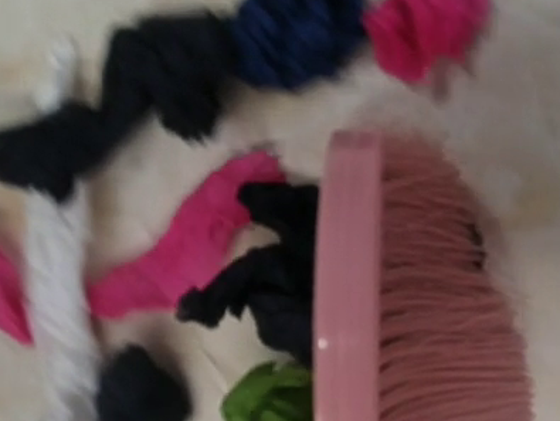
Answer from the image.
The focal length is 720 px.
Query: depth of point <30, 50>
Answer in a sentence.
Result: The camera sees point <30, 50> at a depth of 24.8 centimeters.
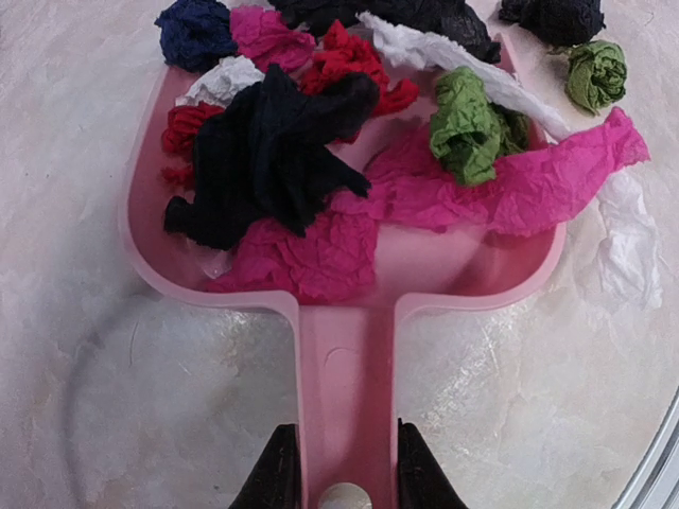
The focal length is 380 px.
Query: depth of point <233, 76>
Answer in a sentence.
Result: The camera sees point <233, 76> at a depth of 11.3 centimeters.
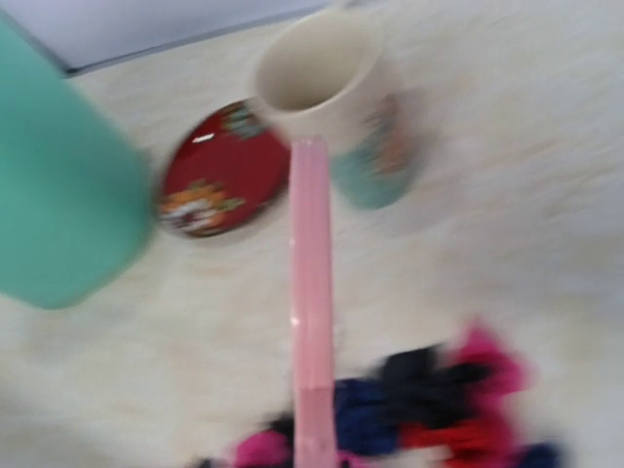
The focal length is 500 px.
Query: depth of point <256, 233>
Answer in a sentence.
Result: The camera sees point <256, 233> at a depth of 44.7 centimeters.
